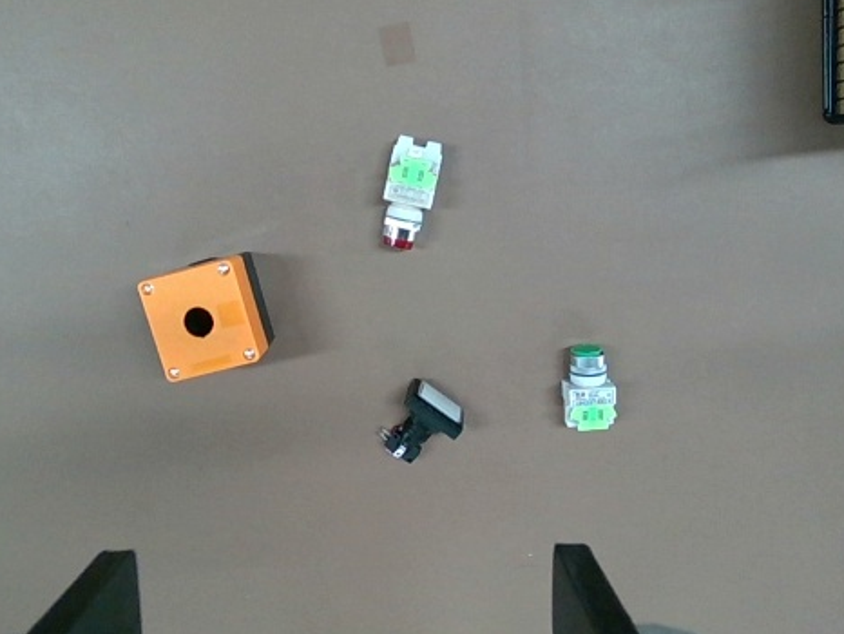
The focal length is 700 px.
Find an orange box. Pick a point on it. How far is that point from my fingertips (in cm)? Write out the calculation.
Where the fingertips would meet: at (351, 563), depth ≈ 16.4 cm
Orange box: at (205, 312), depth ≈ 51.6 cm
Forward = object depth - fingertip depth = 51.6 - 16.4 = 35.2 cm
Right of the fingertips ≈ -12.9 cm
Down from the fingertips ≈ -5.1 cm
Total distance = √(forward² + right² + down²) = √(35.2² + (-12.9)² + (-5.1)²) = 37.8 cm
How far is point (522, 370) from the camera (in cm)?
57.2
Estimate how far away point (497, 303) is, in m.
0.562
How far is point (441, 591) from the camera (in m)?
0.608
